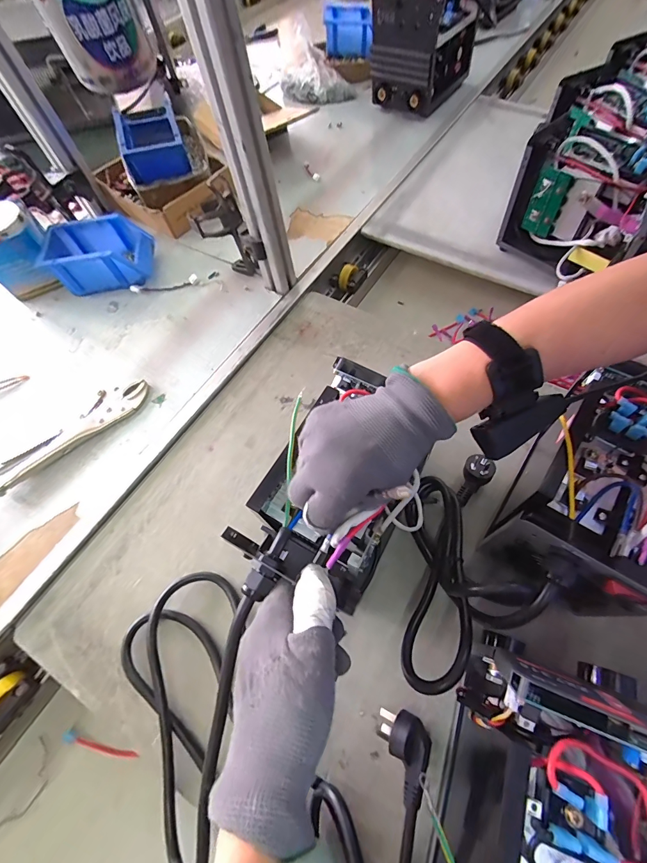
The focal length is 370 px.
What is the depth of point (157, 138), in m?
0.650
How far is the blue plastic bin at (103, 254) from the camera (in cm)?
64.0
